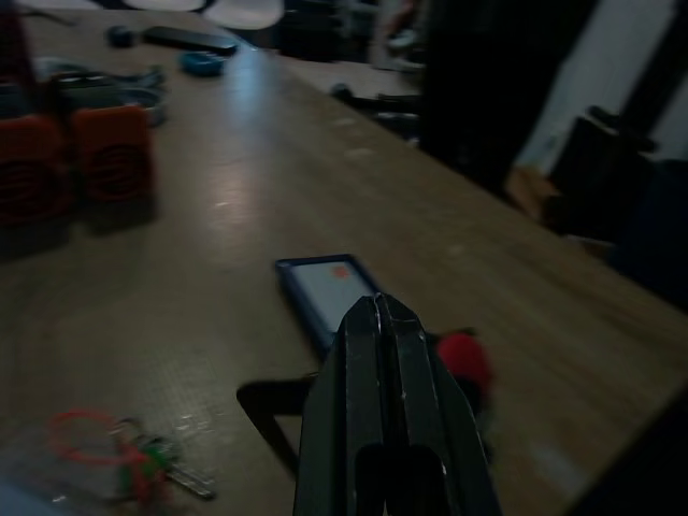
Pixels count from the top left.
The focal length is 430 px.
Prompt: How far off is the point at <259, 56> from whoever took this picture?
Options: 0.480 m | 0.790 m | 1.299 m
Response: 0.790 m

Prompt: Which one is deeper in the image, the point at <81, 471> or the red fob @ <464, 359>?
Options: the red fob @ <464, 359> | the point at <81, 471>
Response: the red fob @ <464, 359>

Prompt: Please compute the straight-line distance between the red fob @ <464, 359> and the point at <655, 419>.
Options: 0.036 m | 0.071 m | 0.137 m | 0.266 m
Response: 0.137 m

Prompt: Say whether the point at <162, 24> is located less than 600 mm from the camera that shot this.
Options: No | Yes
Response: No

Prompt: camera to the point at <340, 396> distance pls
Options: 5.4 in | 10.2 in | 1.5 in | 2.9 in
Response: 2.9 in

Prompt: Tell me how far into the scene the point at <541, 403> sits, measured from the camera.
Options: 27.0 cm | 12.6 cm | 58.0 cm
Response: 27.0 cm

